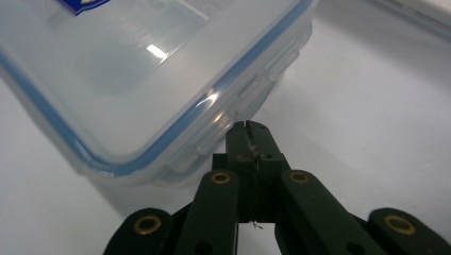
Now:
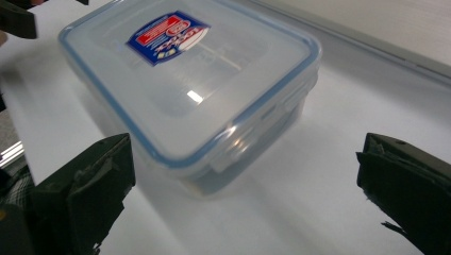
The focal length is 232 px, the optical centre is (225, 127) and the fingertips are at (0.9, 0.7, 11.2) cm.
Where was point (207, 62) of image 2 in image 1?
[158, 8]
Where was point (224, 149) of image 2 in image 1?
[191, 139]
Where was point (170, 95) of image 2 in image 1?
[108, 59]
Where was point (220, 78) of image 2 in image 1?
[181, 31]
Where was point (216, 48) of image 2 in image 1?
out of view
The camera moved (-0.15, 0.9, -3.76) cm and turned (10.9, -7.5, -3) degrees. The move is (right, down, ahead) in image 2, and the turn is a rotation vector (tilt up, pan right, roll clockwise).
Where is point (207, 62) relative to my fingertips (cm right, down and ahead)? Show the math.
In image 1: (158, 8)
Lens distortion: small
Without the rotation = (158, 8) rotated by (-10.9, 7.5, 3) degrees = (198, 59)
Parallax in x = 198 - 207 = -9 px, too small to triangulate
Depth by eye ≈ 15.0 cm
Right of the camera = (x - centre x) × depth / focal length = (207 - 225) × 15.0 / 232 = -1.2 cm
Down from the camera = (y - centre y) × depth / focal length = (62 - 127) × 15.0 / 232 = -4.2 cm
From the fingertips = (right, down, depth) - fingertips = (-1.2, -4.2, 15.0) - (0.9, 0.7, 11.2) = (-2.1, -4.9, 3.8) cm
Would the fingertips close on that exact spot? no
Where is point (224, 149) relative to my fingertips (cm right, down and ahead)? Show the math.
In image 1: (191, 139)
Lens distortion: small
Without the rotation = (191, 139) rotated by (-10.9, 7.5, 3) degrees = (219, 183)
Parallax in y = 183 - 149 = 34 px
Pixels from centre = 183 - 127 = 56 px
Depth = (focal length × move down - pixels from centre × move ahead) / parallax = (232 × 0.9 - 56 × (-3.76)) / 34 = (208.8 - (-210.56)) / 34 = 419.36 / 34 = 12.3 cm
Right of the camera = (x - centre x) × depth / focal length = (224 - 225) × 12.3 / 232 = -0.1 cm
Down from the camera = (y - centre y) × depth / focal length = (149 - 127) × 12.3 / 232 = 1.2 cm
From the fingertips = (right, down, depth) - fingertips = (-0.1, 1.2, 12.3) - (0.9, 0.7, 11.2) = (-1.0, 0.5, 1.1) cm
Would the fingertips close on that exact spot? maybe
